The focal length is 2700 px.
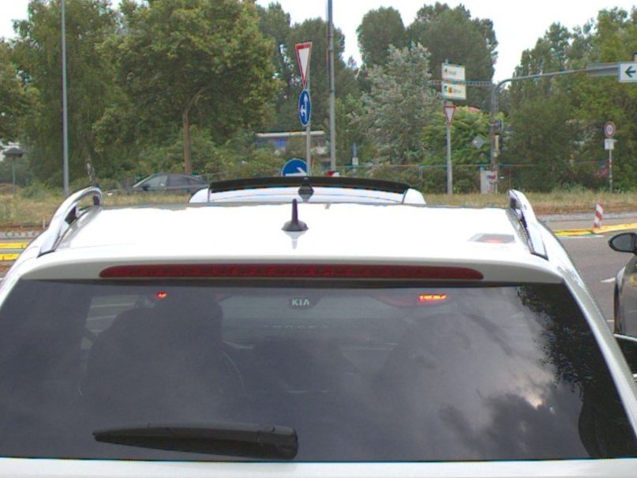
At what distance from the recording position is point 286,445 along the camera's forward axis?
4863 millimetres

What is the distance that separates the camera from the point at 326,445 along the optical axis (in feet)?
15.9

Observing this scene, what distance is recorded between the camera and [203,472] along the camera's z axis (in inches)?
191

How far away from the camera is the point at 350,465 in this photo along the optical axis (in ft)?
15.9

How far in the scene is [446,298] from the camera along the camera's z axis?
16.9ft

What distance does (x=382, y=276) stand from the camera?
513 cm

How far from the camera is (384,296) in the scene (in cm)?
510

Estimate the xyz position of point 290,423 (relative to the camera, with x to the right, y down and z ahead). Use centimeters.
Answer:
(-5, 33, 486)

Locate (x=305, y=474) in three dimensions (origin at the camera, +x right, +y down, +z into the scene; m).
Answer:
(-0.02, 0.42, 4.86)

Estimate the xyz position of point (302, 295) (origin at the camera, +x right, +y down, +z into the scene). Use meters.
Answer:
(-0.03, 0.11, 5.10)

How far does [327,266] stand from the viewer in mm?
5181

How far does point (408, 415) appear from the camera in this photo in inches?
228
